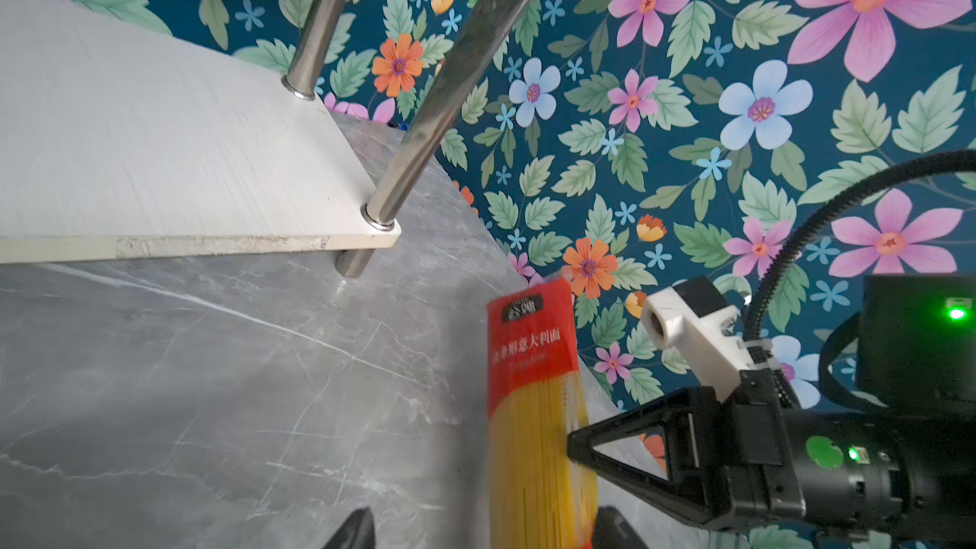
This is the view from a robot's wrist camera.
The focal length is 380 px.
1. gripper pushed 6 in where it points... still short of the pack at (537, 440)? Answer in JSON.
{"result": false}
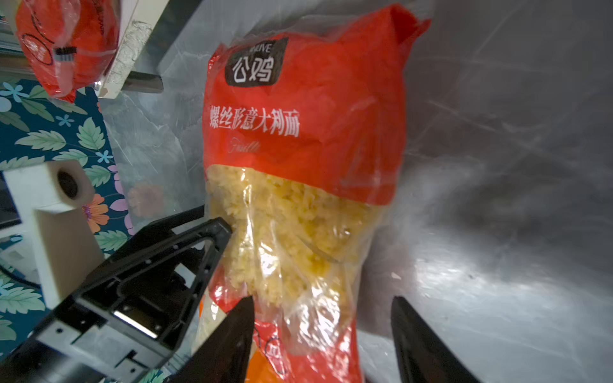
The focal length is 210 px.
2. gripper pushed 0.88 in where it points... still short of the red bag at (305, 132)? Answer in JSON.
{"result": true}
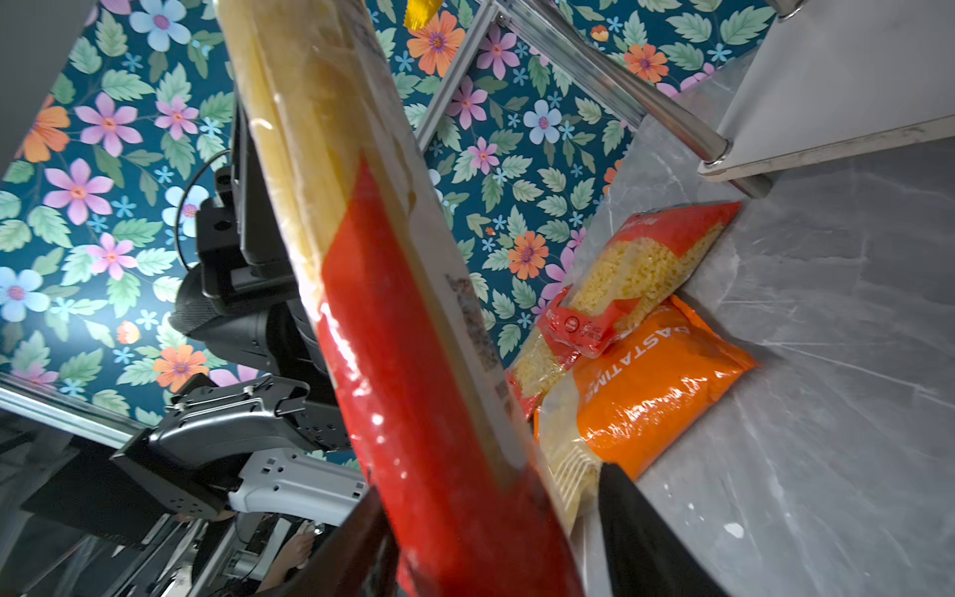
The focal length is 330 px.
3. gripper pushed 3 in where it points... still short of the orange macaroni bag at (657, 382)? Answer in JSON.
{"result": true}
